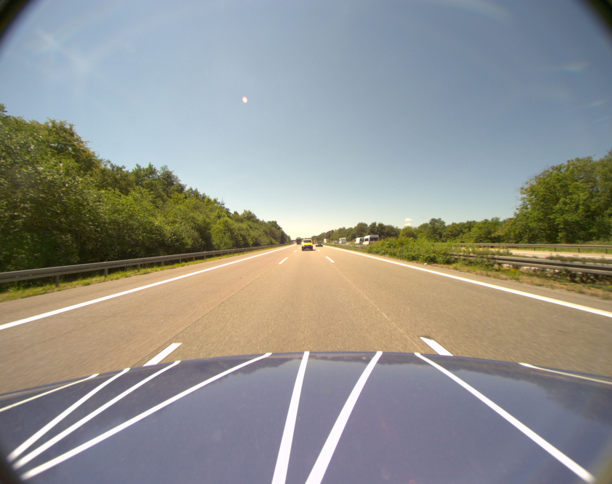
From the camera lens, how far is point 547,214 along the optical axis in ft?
96.5

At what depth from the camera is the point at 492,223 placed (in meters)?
75.0

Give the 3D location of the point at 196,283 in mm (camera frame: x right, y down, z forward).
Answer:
(-4638, 1635, 8985)

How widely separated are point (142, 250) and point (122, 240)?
239 centimetres

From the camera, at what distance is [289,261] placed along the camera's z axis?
701 inches

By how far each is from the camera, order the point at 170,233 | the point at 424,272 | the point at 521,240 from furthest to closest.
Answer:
the point at 521,240 → the point at 170,233 → the point at 424,272

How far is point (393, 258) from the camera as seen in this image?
17834 millimetres

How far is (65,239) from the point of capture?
15155 millimetres

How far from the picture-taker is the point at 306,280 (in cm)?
895

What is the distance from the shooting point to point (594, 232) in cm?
2524

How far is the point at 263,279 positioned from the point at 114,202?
58.6 ft

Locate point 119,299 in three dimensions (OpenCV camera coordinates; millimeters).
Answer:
(-6104, 1796, 6987)

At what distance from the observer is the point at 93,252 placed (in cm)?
1684

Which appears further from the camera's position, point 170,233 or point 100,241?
point 170,233

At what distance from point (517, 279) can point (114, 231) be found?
24932mm

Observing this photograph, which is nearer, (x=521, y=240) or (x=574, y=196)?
(x=574, y=196)

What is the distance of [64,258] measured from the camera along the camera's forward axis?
13.3 meters

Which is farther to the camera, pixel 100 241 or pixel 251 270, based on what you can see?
pixel 100 241

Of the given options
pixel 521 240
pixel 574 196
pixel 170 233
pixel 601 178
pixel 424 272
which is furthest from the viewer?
pixel 521 240

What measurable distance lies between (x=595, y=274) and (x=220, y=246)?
35.5 m

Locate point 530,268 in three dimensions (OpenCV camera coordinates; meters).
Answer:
(8.07, 0.88, 7.76)

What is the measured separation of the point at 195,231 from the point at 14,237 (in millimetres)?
16152

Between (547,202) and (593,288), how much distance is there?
34.9 metres
